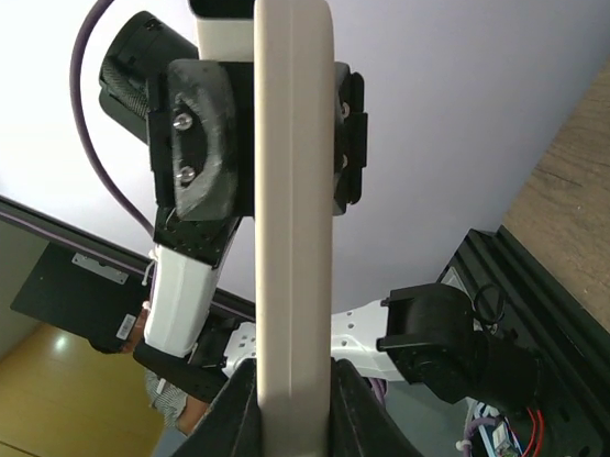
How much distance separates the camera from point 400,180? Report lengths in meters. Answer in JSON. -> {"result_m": 0.668}
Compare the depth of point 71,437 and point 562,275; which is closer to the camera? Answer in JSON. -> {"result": "point 562,275"}
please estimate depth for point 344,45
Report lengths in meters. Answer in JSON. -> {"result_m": 0.596}
